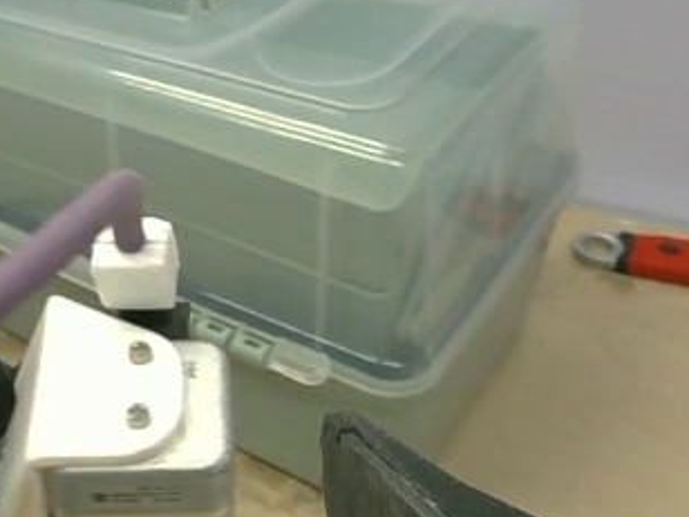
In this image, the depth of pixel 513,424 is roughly 55 centimetres.
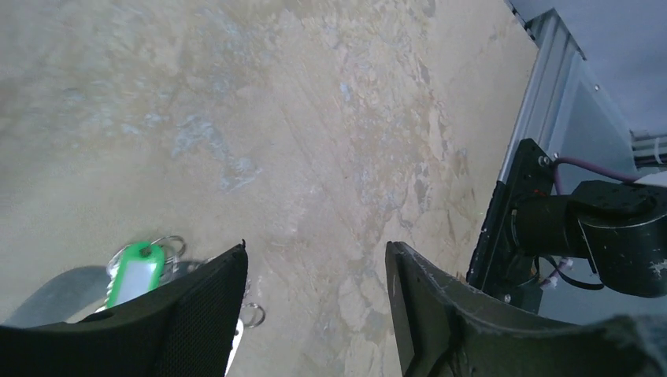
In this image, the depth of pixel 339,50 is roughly 28 centimetres.
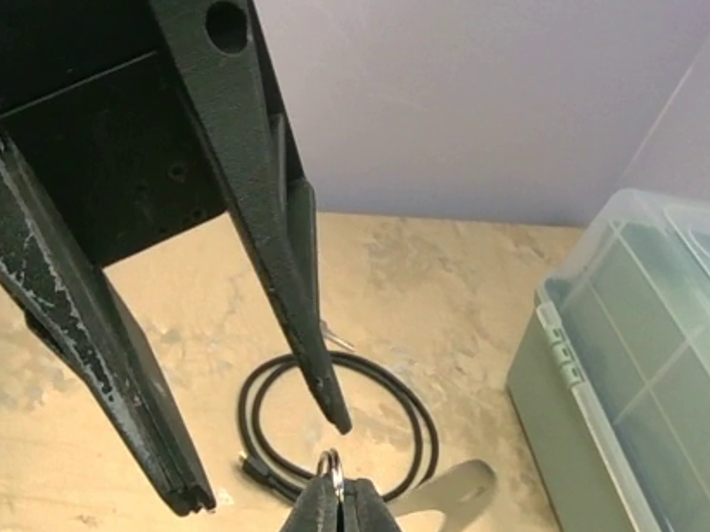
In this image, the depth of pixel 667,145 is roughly 89 centimetres.
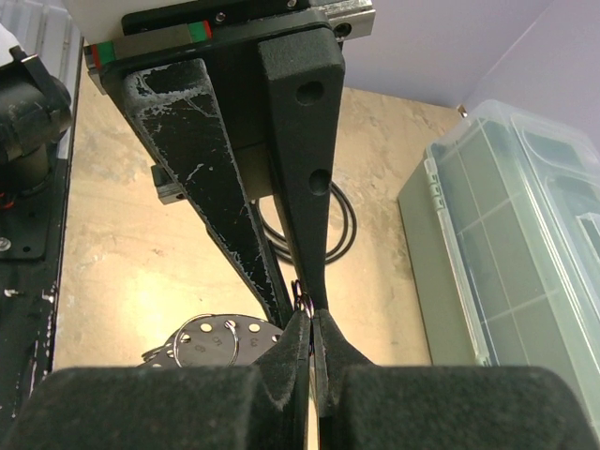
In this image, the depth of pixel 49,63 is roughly 54 centimetres.
